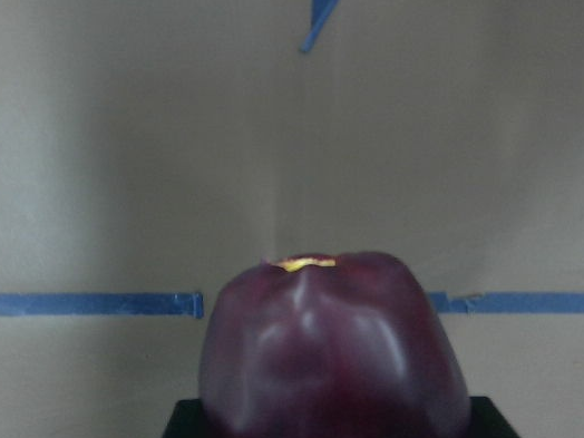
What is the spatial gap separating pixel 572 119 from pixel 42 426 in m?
0.250

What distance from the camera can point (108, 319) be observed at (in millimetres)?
210

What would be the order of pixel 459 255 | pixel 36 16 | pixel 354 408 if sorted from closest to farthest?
pixel 354 408 < pixel 36 16 < pixel 459 255

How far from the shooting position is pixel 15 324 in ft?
0.688

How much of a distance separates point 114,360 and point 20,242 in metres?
0.061

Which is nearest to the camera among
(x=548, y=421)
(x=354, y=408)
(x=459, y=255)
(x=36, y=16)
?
(x=354, y=408)

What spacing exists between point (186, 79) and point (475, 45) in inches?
4.06

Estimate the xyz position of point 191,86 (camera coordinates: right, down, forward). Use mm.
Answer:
(-36, -47, 186)

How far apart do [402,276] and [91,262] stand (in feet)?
0.393

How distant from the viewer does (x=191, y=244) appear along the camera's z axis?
202 millimetres

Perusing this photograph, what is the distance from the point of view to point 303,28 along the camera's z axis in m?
0.182

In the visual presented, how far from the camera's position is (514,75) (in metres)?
0.188

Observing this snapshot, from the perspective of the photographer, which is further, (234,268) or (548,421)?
(548,421)

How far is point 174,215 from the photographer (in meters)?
0.199

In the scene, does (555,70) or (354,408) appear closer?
(354,408)

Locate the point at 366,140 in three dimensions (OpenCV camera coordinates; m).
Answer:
(0.028, -0.029, 0.193)

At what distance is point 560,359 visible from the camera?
0.221m

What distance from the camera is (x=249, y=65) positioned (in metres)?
0.184

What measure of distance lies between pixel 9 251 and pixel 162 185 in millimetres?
66

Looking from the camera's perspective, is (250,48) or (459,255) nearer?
(250,48)

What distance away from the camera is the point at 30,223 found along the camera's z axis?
7.80 inches

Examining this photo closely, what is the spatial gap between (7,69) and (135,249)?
0.078 meters

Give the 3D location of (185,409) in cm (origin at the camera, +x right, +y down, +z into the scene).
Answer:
(-2.9, 5.3, 14.1)
